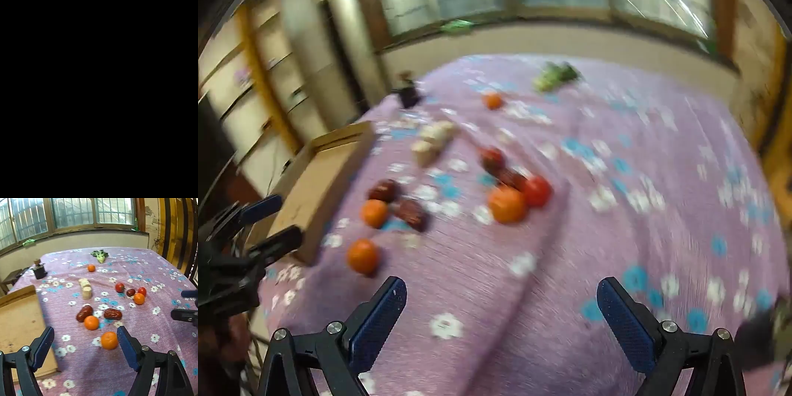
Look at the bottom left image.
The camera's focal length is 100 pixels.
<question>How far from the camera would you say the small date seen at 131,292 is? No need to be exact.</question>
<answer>31cm</answer>
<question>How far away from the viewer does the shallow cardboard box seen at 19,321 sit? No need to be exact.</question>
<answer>23cm</answer>
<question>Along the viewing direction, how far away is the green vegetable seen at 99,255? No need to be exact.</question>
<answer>53cm</answer>
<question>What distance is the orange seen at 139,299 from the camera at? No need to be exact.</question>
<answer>28cm</answer>
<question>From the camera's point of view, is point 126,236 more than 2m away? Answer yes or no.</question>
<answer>no</answer>
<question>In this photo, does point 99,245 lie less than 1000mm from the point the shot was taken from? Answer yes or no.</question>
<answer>no</answer>
